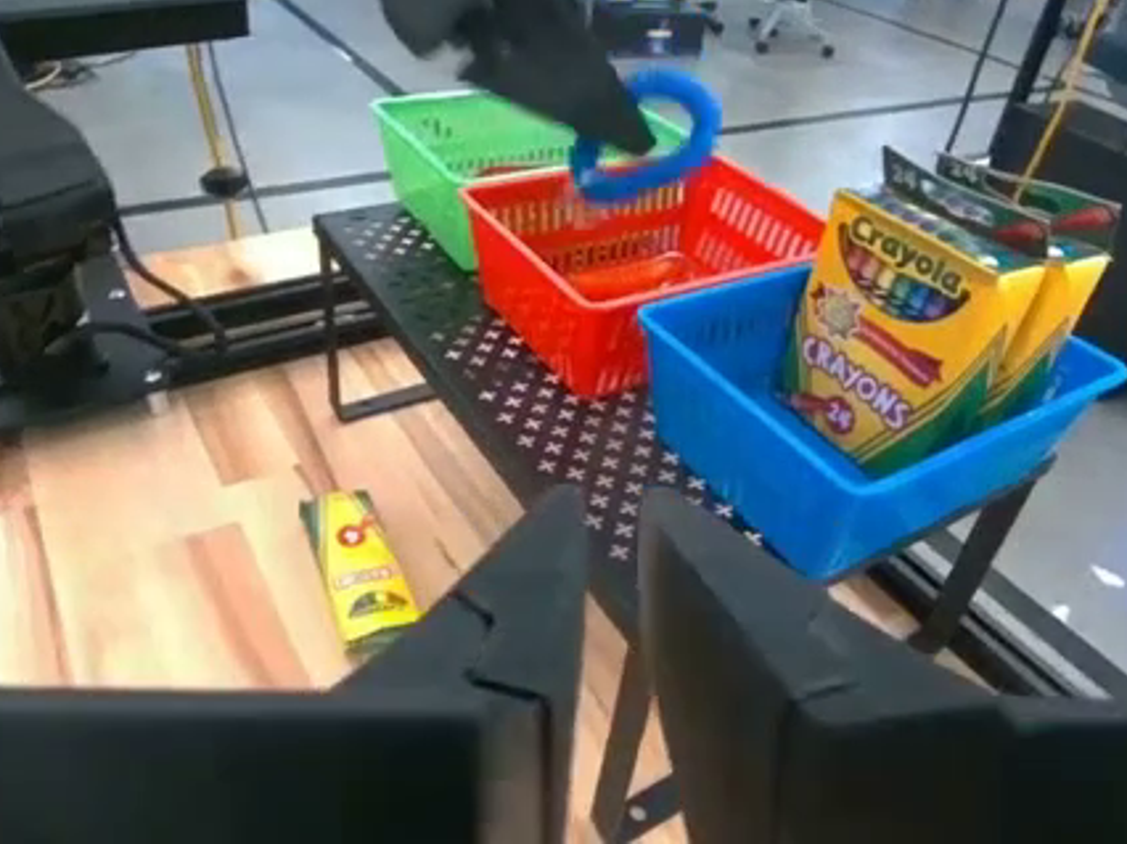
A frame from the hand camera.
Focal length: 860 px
The real-world distance between the green basket near (456,133) and the blue basket near (832,514) is approximately 32.9 centimeters.
To grasp the yellow crayon box near (919,292), the gripper must open about 7.6 centimeters.
Comparing the blue basket near (832,514) with the green basket near (456,133), the object at greater depth is the green basket.
